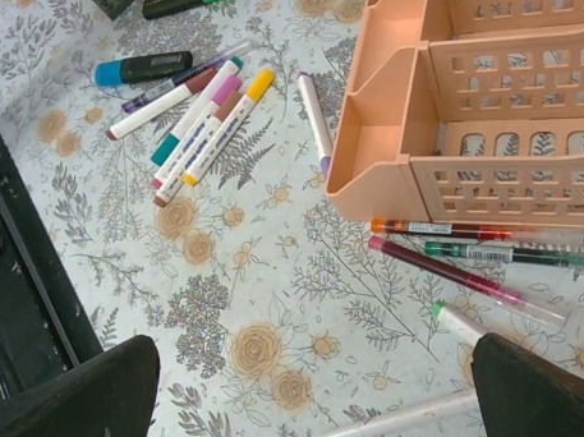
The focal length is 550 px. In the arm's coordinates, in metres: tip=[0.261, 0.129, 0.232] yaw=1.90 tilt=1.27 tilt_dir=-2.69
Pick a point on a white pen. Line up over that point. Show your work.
White pen: pixel (134, 122)
Spot straight below the gripper: (442, 430)
Error right in the image: about -0.263 m
Error up in the image: about 0.289 m
Image right, in the arm's axes = (cos(yaw), sin(yaw)) = (cos(1.90), sin(1.90)) = (-0.323, 0.946)
Image up, in the arm's axes = (-sin(yaw), cos(yaw)) = (-0.946, -0.323)
Move = error right * image right + error up * image up = -0.263 * (-0.323, 0.946) + 0.289 * (-0.946, -0.323) = (-0.188, -0.342) m
New position = tip + move = (0.261, 0.129) + (-0.188, -0.342) = (0.073, -0.213) m
Length of the move = sqrt((-0.188)^2 + (-0.342)^2) = 0.390 m
Lined up before moving (within 0.02 m)? 0.390 >= 0.02, so no
